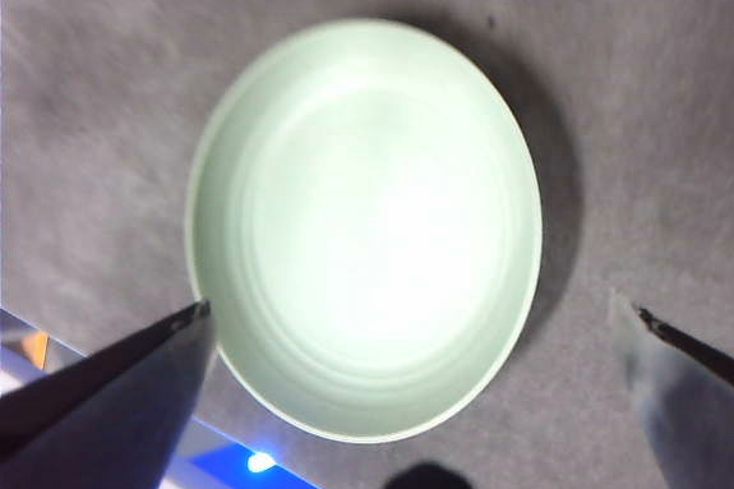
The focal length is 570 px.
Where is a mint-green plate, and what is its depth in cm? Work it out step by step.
Position in the image: (364, 213)
Edge pixels: (364, 21), (364, 442)
Span in the image = 442 - 21 = 421 px
Physical span ≈ 20.0 cm
Distance from the camera = focal length × physical span / span in the image = 570 × 20.0 / 421 = 27.1 cm
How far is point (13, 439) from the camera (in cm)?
7.2
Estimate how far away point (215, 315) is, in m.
0.312
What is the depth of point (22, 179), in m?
0.433
